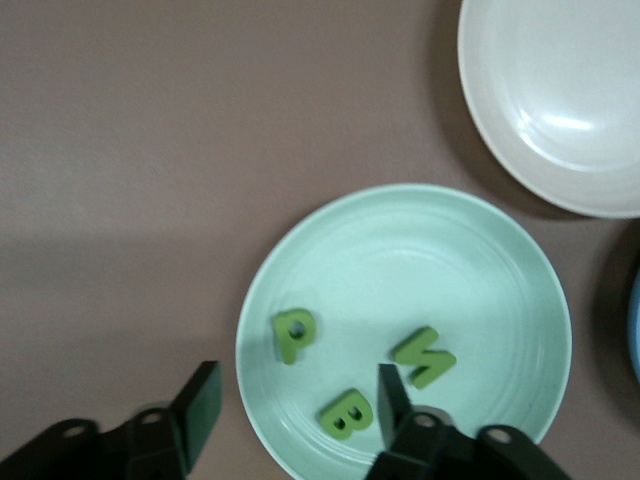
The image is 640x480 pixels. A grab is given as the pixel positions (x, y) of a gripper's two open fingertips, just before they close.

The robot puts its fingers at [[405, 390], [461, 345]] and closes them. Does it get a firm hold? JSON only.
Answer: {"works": true}

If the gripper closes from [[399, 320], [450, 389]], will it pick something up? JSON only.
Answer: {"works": true}

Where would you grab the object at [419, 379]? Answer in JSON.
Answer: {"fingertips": [[402, 323], [444, 388]]}

